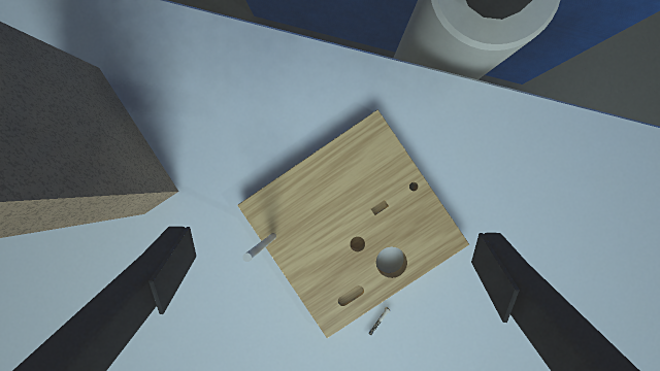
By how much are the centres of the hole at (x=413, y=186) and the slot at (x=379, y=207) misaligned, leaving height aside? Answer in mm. 28 mm
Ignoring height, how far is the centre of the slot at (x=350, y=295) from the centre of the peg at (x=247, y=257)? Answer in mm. 70 mm
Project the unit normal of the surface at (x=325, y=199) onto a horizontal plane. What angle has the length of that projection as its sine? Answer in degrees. 0 degrees
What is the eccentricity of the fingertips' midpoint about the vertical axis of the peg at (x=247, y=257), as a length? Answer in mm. 48 mm
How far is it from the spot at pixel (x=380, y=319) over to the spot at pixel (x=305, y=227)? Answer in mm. 89 mm
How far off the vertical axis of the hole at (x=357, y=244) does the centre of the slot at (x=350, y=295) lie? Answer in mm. 37 mm
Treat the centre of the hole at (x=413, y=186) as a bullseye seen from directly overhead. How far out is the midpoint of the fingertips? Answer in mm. 58 mm
